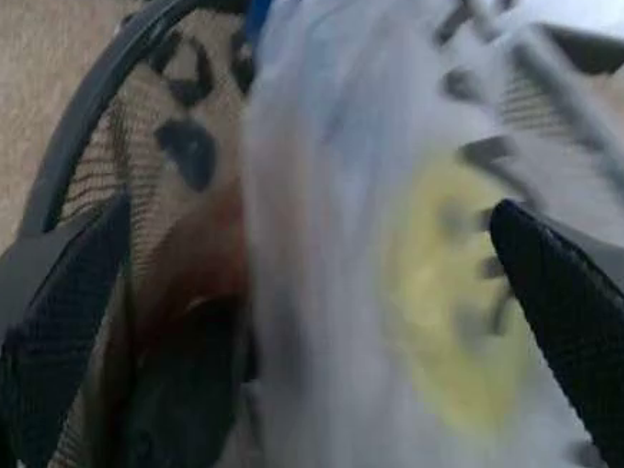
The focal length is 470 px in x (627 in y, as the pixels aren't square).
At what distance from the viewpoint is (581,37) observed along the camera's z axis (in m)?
0.645

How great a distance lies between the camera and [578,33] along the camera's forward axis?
63.9 centimetres

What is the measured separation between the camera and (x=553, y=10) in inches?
23.41

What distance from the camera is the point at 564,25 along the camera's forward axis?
2.038 feet

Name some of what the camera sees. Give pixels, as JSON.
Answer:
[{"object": "bag", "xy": [418, 236]}]

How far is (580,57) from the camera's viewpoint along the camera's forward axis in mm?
670

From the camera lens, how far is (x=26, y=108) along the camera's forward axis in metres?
0.375

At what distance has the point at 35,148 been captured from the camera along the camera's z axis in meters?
0.366
